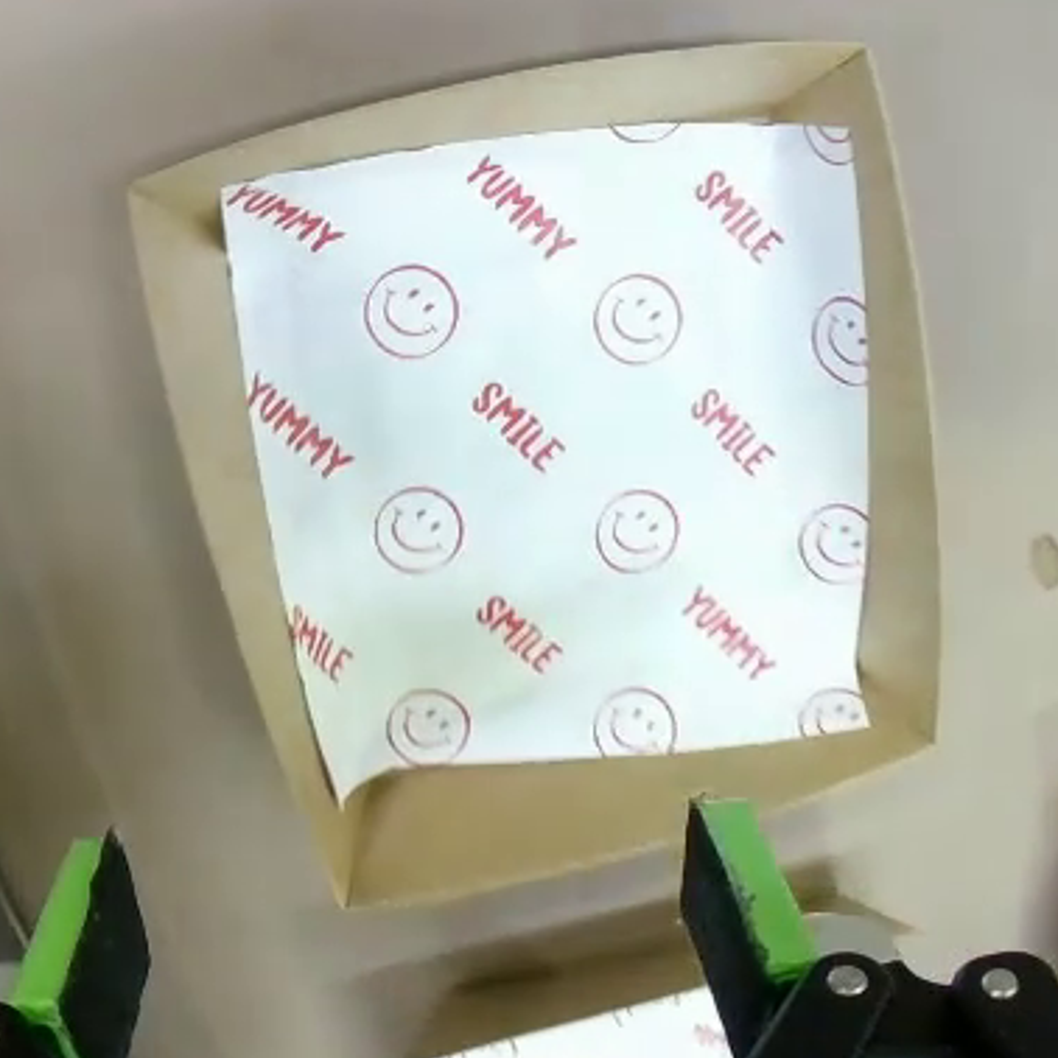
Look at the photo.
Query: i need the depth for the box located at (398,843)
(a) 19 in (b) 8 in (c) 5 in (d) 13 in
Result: b
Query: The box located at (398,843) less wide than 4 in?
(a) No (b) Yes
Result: a
